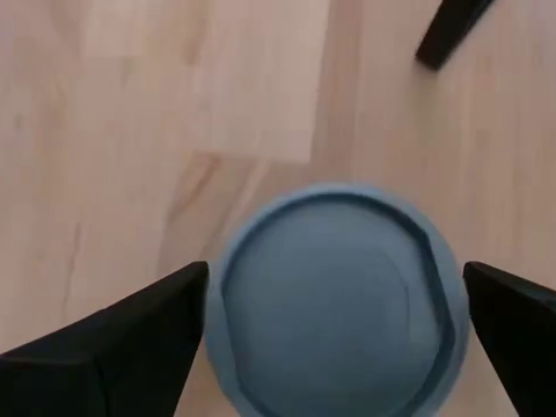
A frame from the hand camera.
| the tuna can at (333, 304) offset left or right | left: 0.4 cm |
